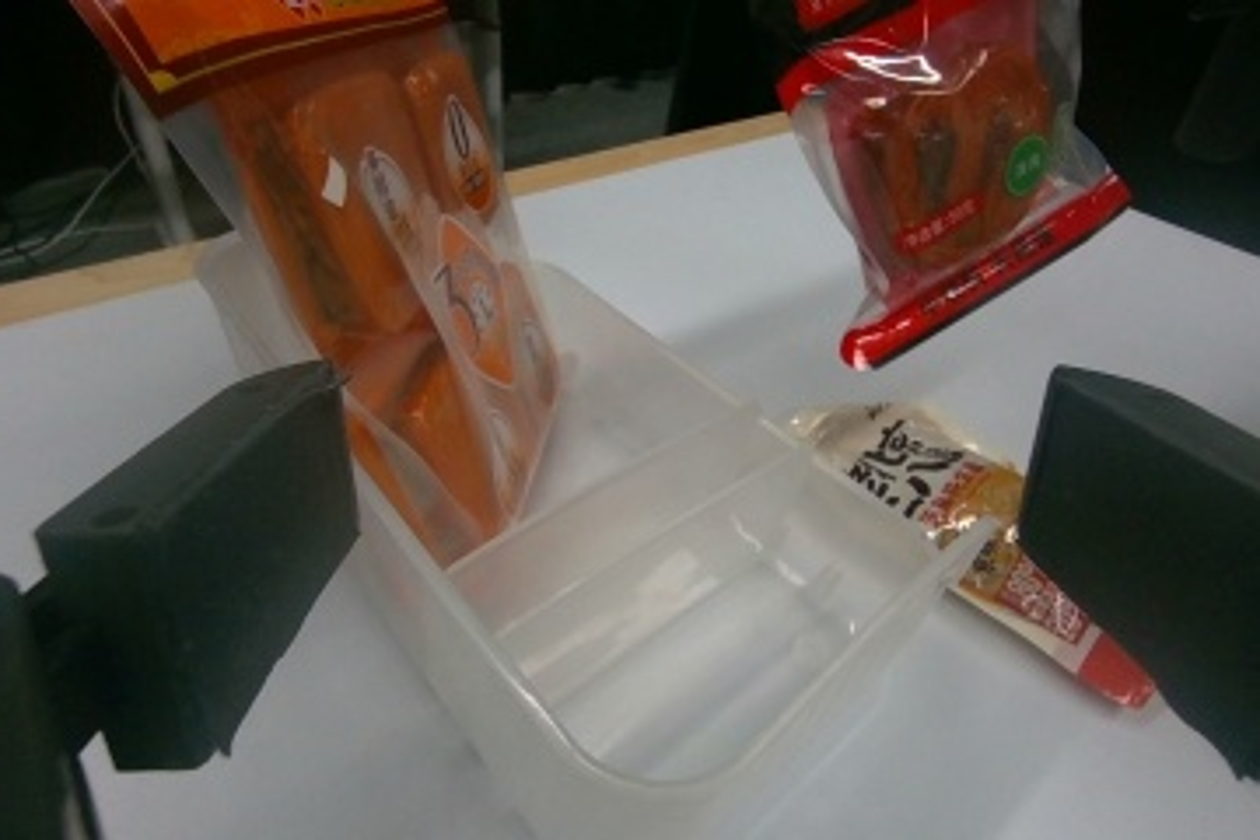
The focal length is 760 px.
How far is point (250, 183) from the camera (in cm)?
15.0
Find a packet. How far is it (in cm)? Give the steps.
Location: (939, 484)
Endpoints: (856, 406), (1151, 695)
Span in the image = √((1151 − 856)² + (695 − 406)²) = 413 px
True span ≈ 15.4 cm
Depth = focal length × true span / span in the image = 760 × 15.4 / 413 = 28.3 cm
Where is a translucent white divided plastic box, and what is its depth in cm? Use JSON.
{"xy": [656, 642], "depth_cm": 25.8}
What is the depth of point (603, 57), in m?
2.533
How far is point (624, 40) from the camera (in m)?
2.537
